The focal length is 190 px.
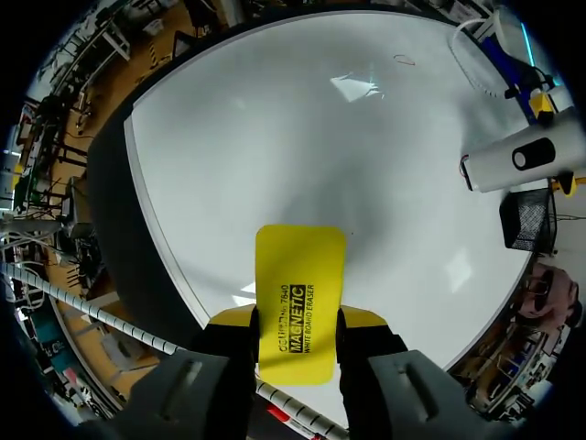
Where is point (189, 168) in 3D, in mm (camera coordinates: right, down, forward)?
(-108, -56, 165)

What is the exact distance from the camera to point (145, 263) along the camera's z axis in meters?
0.164

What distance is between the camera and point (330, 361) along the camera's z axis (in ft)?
0.298

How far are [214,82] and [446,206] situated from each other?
0.298 meters

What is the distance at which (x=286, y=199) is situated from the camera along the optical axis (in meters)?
0.165

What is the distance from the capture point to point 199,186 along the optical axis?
0.165 meters

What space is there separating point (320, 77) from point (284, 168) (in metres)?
0.116

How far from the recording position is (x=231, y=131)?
16.5cm

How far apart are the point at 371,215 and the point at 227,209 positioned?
129 millimetres

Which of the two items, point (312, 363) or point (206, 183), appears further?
point (206, 183)

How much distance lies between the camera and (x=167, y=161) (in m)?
0.164

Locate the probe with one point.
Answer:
[526, 159]

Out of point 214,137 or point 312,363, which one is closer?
point 312,363

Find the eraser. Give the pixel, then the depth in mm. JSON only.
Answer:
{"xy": [299, 293], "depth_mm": 93}

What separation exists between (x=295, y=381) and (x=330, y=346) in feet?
0.115

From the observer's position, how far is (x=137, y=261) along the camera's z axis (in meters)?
0.164

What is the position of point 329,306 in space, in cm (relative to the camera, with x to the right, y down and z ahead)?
(1.6, 4.2, 9.2)

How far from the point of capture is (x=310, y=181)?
165 millimetres
